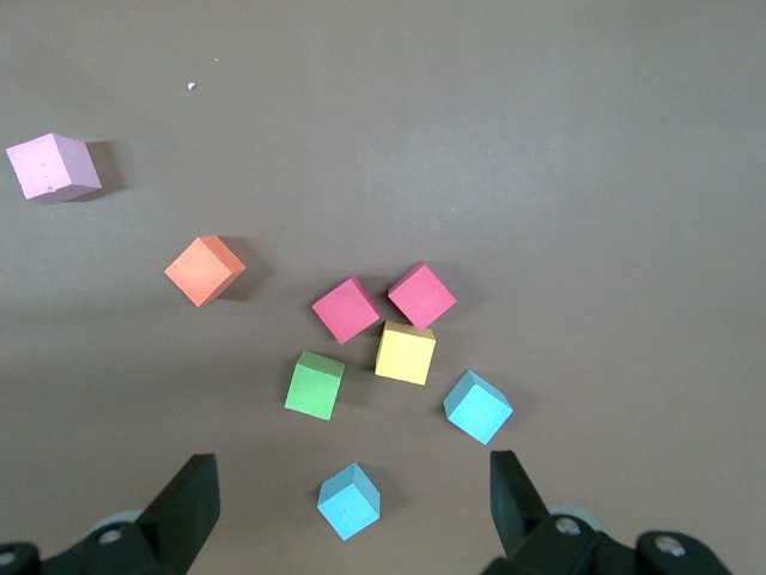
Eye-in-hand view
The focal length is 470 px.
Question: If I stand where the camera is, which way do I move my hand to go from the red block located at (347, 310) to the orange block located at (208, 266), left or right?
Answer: left

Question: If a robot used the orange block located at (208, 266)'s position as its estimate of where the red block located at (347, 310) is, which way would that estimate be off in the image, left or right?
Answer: left

